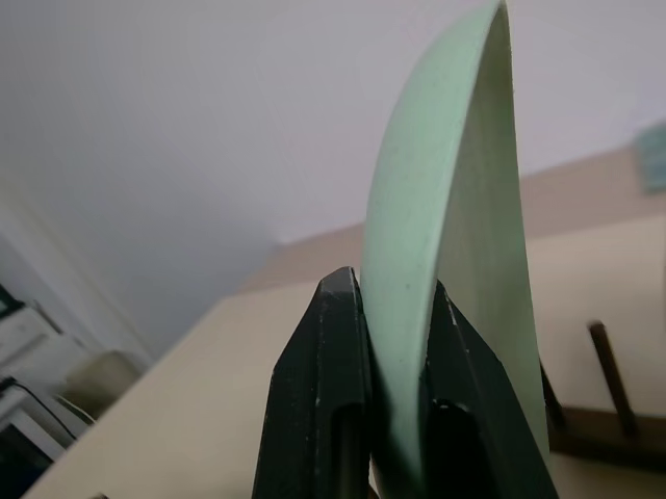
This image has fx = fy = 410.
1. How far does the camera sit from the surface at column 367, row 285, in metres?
0.071 metres
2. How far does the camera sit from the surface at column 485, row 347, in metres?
0.064 metres
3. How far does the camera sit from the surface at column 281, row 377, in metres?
0.062 metres
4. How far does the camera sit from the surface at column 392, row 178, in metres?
0.071 metres
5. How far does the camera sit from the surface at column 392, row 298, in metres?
0.064 metres
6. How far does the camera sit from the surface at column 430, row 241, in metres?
0.061 metres
